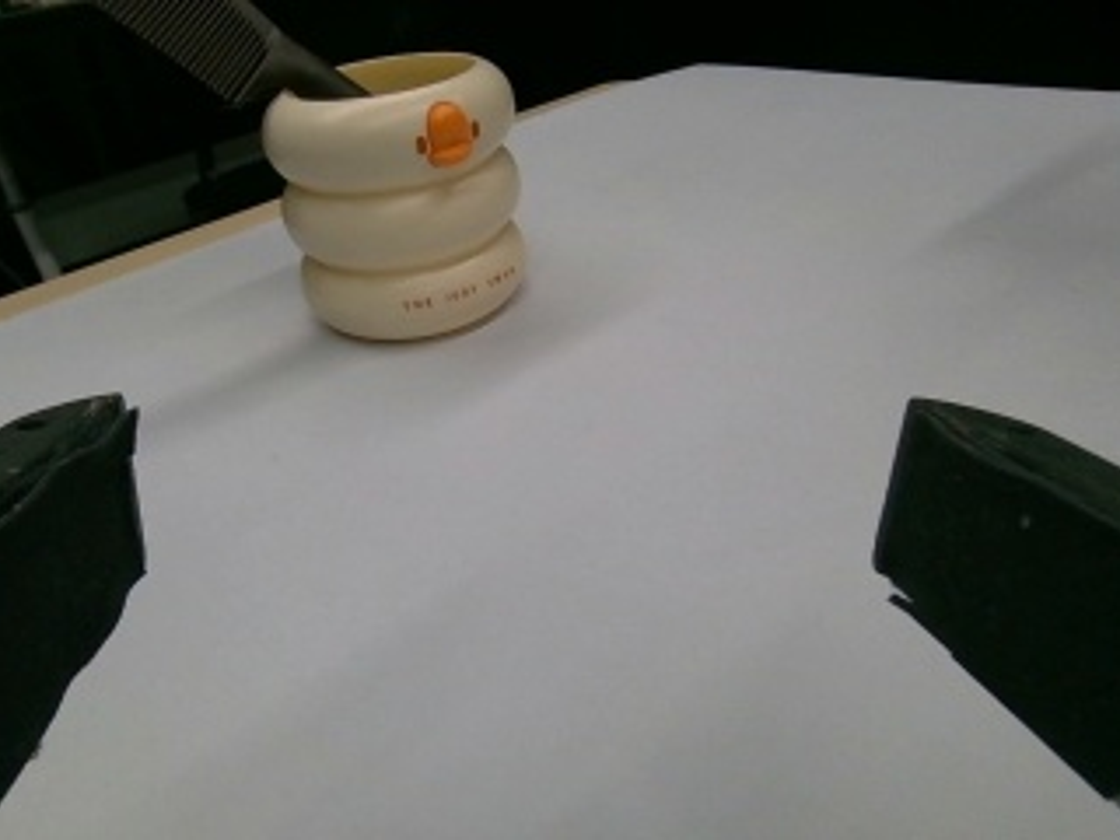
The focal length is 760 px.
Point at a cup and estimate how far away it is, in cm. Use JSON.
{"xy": [390, 159], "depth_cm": 27.2}
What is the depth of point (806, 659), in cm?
17.5
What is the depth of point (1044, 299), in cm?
29.5
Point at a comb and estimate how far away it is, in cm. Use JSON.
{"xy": [215, 36], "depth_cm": 27.6}
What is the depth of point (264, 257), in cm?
42.4
